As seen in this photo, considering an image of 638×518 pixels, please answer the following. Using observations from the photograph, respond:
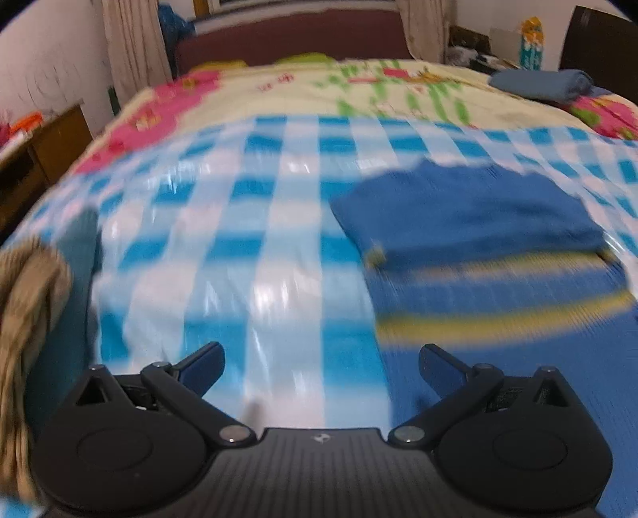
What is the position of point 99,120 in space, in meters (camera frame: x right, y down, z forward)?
(-1.547, -1.090, 1.422)

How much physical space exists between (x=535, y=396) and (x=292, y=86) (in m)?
0.841

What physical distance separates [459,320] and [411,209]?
0.443 ft

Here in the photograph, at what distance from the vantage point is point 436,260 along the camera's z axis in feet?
0.805

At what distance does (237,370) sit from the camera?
0.640ft

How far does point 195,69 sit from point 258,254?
203.7cm

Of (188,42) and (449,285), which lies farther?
(188,42)

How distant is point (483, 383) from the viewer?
0.079 metres

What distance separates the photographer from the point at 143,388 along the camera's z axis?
8.0 cm

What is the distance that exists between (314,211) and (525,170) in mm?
340

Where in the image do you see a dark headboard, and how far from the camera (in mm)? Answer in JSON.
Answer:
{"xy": [295, 40], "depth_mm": 1453}

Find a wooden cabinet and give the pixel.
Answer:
(48, 147)

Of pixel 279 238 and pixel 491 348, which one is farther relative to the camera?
pixel 279 238

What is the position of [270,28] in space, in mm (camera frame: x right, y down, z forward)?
(-331, -1592, 1399)

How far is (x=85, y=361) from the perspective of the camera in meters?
0.205

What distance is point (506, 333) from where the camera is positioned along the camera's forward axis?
0.198m

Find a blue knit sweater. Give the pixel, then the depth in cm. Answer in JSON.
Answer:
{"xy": [471, 210], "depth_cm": 27.5}

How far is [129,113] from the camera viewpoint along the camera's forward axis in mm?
764

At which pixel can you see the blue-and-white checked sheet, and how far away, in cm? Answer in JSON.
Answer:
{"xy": [255, 222], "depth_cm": 30.3}

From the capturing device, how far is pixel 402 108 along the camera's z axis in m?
0.522

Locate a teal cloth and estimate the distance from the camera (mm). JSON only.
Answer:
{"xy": [80, 243], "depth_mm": 241}

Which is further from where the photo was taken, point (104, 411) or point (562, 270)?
point (562, 270)

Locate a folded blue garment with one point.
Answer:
(546, 83)
